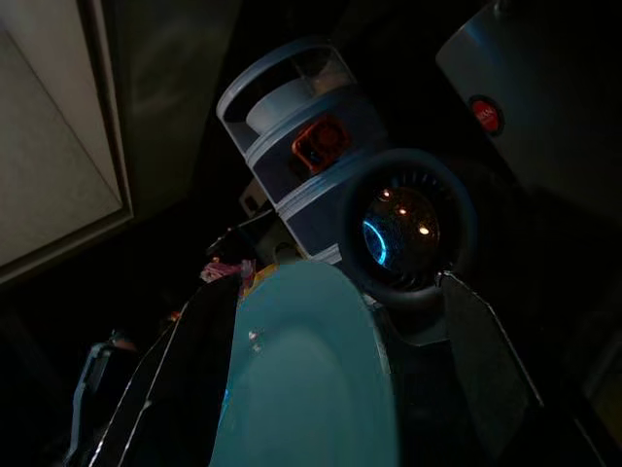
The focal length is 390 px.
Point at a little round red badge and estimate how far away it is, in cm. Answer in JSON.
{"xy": [485, 114], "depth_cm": 41.3}
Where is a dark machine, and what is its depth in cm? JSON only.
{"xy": [545, 108], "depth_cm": 37.3}
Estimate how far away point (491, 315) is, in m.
0.081
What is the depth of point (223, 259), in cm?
92.7
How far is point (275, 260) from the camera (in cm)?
96.3
